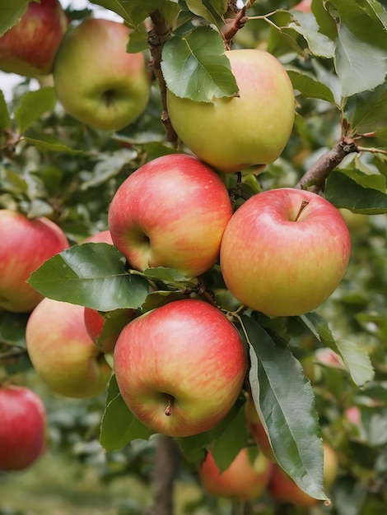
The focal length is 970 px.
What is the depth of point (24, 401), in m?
0.794
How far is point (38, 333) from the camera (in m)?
0.681
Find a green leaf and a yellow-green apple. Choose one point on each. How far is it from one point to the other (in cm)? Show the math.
Green leaf: pixel (286, 408), depth ≈ 54.0 cm
Yellow-green apple: pixel (179, 366), depth ≈ 52.3 cm
Gap in the image plane ≈ 6.5 cm
Depth gap = 54.0 − 52.3 = 1.7 cm
Total distance = √(gap in the image plane² + depth gap²) = √(6.5² + 1.7²) = 6.7 cm
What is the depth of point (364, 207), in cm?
59.3
